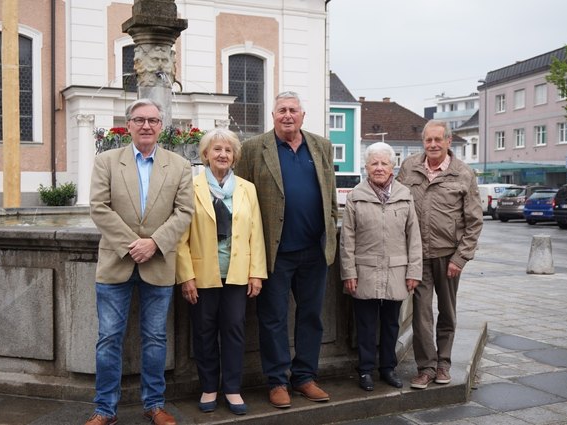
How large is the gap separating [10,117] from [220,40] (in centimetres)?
1966

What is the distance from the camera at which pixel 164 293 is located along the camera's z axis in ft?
15.6

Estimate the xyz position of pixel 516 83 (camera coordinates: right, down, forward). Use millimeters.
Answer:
(18131, -10039, 57419)

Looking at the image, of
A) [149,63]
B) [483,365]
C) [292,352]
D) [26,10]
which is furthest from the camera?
[26,10]

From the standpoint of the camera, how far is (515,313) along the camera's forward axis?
10040 mm

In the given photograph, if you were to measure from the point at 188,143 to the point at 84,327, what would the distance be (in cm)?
453

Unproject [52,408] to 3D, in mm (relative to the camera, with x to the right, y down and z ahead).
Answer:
(-1580, 1341, 5023)

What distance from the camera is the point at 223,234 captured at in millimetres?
4939

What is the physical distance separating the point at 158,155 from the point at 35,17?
23795 mm

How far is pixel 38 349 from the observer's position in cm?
528

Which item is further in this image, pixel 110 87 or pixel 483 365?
pixel 110 87

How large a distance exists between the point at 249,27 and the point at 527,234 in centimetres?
1359

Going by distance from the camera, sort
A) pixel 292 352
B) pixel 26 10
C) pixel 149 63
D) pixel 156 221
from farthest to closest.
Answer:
pixel 26 10 → pixel 149 63 → pixel 292 352 → pixel 156 221

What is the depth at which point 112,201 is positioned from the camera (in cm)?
460

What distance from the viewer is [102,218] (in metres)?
4.50

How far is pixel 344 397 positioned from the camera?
549cm

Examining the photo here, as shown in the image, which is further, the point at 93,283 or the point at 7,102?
the point at 7,102

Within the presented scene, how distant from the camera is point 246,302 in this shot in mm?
5416

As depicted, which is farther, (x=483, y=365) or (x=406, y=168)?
(x=483, y=365)

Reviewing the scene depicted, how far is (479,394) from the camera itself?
6114 mm

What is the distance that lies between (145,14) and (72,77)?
18.9m

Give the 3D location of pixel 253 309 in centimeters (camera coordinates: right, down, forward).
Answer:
(-23, 74, 564)

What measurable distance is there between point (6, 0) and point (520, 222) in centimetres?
2875
